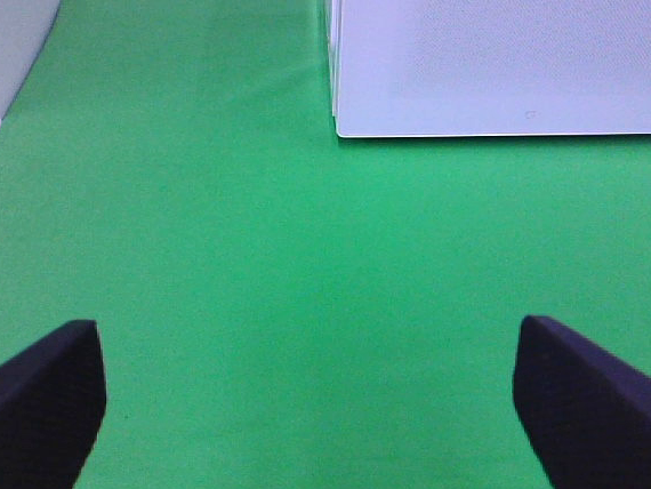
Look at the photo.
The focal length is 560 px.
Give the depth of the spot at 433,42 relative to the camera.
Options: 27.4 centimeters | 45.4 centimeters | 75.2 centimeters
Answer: 45.4 centimeters
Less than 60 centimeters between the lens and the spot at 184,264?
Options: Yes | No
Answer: Yes
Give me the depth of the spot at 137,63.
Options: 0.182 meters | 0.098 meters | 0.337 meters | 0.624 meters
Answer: 0.624 meters
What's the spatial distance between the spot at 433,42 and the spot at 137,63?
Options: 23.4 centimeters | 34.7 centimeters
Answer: 34.7 centimeters
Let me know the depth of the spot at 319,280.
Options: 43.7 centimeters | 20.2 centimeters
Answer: 43.7 centimeters
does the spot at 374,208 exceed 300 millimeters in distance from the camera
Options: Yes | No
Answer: Yes
